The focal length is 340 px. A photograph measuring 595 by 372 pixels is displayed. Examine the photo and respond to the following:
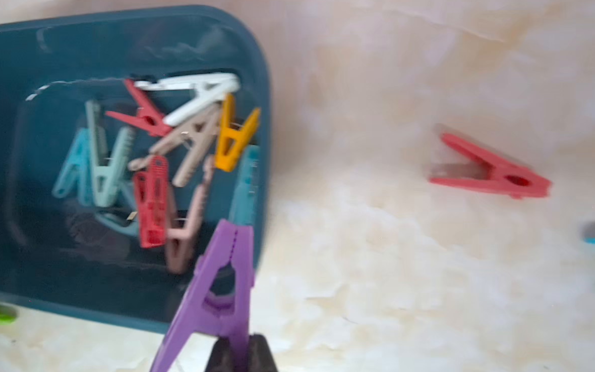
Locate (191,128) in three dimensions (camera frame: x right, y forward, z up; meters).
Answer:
(-0.076, 0.230, 0.038)

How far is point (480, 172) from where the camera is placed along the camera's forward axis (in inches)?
8.74

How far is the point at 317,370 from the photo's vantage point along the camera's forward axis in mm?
224

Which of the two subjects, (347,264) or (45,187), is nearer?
(347,264)

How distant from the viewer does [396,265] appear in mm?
223

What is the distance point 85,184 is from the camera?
241mm

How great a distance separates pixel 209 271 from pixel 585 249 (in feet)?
0.70

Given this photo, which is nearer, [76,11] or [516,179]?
[516,179]

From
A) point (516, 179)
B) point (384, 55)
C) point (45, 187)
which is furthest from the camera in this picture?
point (45, 187)

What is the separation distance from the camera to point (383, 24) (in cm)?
23.5

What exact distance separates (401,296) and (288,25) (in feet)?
0.60

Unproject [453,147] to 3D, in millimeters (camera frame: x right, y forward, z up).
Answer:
(91, 221, 23)

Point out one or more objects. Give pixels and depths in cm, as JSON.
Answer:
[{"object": "red clothespin", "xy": [497, 174], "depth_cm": 21.0}, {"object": "purple clothespin", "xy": [233, 243], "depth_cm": 9.5}]

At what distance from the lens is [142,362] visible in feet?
0.78

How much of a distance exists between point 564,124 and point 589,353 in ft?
0.38

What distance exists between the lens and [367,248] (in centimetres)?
22.6

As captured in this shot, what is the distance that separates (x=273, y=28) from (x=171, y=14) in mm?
86

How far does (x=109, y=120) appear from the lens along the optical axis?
9.88 inches
